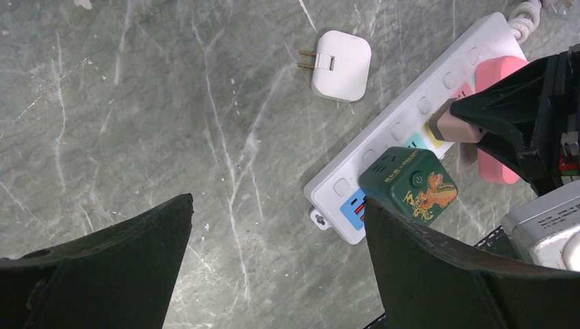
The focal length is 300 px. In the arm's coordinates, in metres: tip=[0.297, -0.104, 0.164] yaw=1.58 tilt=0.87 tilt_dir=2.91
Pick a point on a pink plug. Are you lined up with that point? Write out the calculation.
Pink plug: at (500, 66)
Spot straight below the gripper: (242, 175)
Offset right in the image ≈ 0.255 m
Offset up in the image ≈ 0.113 m
Image right, in the arm's axes = (cos(yaw), sin(yaw)) = (cos(1.58), sin(1.58)) = (-0.009, 1.000)
Image up, in the arm's axes = (-sin(yaw), cos(yaw)) = (-1.000, -0.009)
Move = offset right × image right + offset up × image up = 0.255 × (-0.009, 1.000) + 0.113 × (-1.000, -0.009) = (-0.115, 0.254) m
Target = tip + move = (0.297, -0.104) + (-0.115, 0.254) = (0.182, 0.150) m
Distance to move = √((-0.115)² + 0.254²) = 0.279 m
Lined up (within 0.02 m)? 0.279 ≥ 0.02, so no
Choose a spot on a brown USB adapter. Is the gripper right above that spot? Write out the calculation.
Brown USB adapter: at (450, 128)
Spot straight below the gripper: (242, 175)
Offset right in the image ≈ 0.181 m
Offset up in the image ≈ 0.046 m
Image right, in the arm's axes = (cos(yaw), sin(yaw)) = (cos(1.58), sin(1.58)) = (-0.009, 1.000)
Image up, in the arm's axes = (-sin(yaw), cos(yaw)) = (-1.000, -0.009)
Move = offset right × image right + offset up × image up = 0.181 × (-0.009, 1.000) + 0.046 × (-1.000, -0.009) = (-0.048, 0.181) m
Target = tip + move = (0.297, -0.104) + (-0.048, 0.181) = (0.249, 0.077) m
Distance to move = √((-0.048)² + 0.181²) = 0.187 m
Lined up (within 0.02 m)? 0.187 ≥ 0.02, so no
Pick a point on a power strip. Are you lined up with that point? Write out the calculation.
Power strip: at (397, 129)
Spot straight below the gripper: (242, 175)
Offset right in the image ≈ 0.156 m
Offset up in the image ≈ 0.048 m
Image right, in the arm's axes = (cos(yaw), sin(yaw)) = (cos(1.58), sin(1.58)) = (-0.009, 1.000)
Image up, in the arm's axes = (-sin(yaw), cos(yaw)) = (-1.000, -0.009)
Move = offset right × image right + offset up × image up = 0.156 × (-0.009, 1.000) + 0.048 × (-1.000, -0.009) = (-0.049, 0.156) m
Target = tip + move = (0.297, -0.104) + (-0.049, 0.156) = (0.248, 0.052) m
Distance to move = √((-0.049)² + 0.156²) = 0.164 m
Lined up (within 0.02 m)? 0.164 ≥ 0.02, so no
